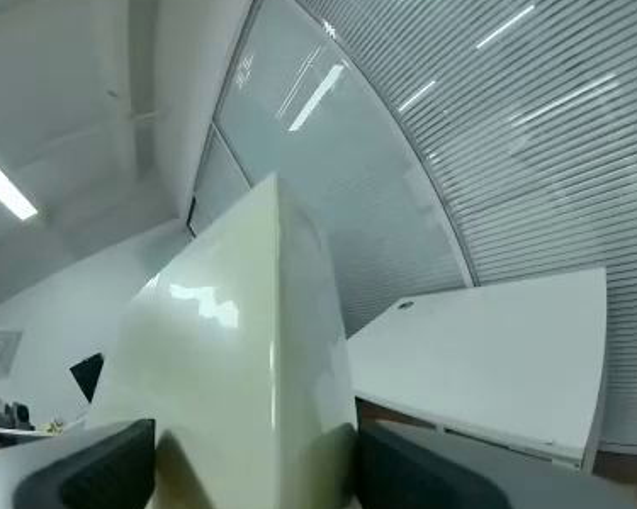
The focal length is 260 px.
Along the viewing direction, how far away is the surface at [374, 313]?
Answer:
136.7 centimeters
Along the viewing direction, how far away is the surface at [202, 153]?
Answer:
201.3 centimeters
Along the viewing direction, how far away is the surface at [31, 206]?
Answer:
139.6 centimeters
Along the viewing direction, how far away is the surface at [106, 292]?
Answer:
238.4 centimeters
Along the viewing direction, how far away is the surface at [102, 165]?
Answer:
240.6 centimeters
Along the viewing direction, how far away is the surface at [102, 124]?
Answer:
179.0 centimeters
